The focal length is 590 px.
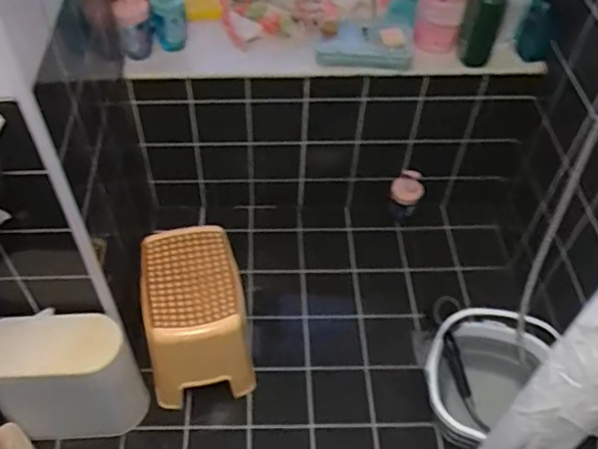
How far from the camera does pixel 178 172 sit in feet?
5.665

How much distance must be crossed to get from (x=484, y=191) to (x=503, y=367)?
58.6 centimetres

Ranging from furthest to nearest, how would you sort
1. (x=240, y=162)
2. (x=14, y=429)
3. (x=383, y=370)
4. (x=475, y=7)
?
1. (x=240, y=162)
2. (x=383, y=370)
3. (x=475, y=7)
4. (x=14, y=429)

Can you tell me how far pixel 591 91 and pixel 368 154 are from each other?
583mm

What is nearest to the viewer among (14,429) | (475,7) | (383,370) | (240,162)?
(14,429)

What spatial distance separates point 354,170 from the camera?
1.767 meters

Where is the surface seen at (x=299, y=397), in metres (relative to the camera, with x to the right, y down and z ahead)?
(-0.002, 0.435, 1.495)

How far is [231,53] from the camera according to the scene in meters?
1.621

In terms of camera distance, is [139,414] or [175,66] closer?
[139,414]

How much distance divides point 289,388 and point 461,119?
840mm

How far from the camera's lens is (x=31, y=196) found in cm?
95.5

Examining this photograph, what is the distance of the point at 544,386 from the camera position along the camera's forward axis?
0.949 m

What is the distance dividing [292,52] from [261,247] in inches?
23.12

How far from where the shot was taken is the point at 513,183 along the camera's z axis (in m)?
1.770

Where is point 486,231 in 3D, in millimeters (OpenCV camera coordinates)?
(569, 21, 1847)

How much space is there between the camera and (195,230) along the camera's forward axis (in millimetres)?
1414

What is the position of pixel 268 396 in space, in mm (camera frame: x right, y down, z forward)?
(-80, 439, 1514)

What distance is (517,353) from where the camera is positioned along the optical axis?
1.392 m

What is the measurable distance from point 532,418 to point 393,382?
54.0 centimetres

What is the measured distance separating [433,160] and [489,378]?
0.618m

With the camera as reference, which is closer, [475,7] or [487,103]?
[475,7]

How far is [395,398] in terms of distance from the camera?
148.9 centimetres
